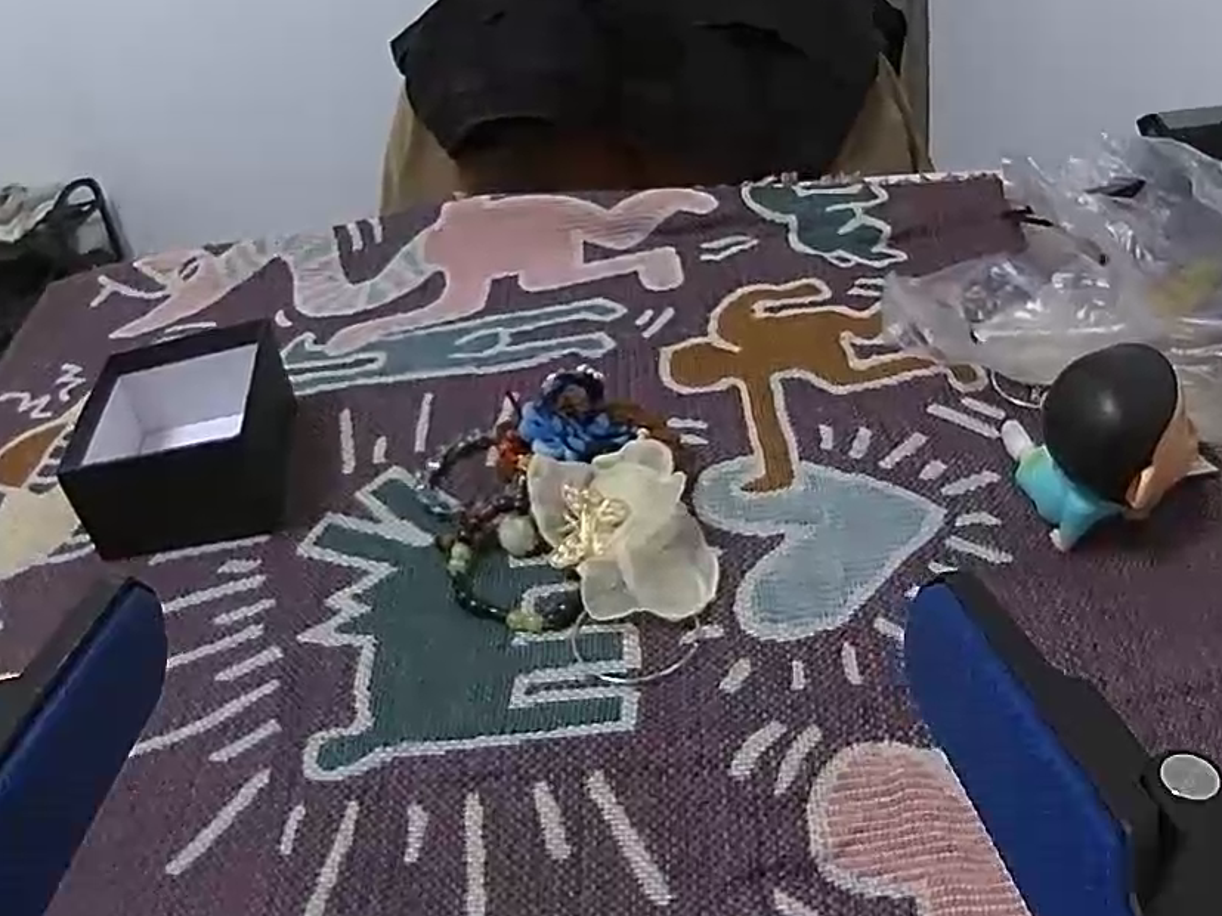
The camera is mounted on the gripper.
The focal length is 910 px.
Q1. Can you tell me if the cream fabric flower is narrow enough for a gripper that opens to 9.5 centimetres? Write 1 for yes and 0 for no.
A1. 1

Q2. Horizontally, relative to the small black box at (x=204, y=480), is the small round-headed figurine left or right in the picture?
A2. Right.

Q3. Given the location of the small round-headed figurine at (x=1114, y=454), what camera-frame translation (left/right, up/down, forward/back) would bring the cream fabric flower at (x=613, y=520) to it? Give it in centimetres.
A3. 18.6 centimetres to the right / 3.4 centimetres up / 8.8 centimetres back.

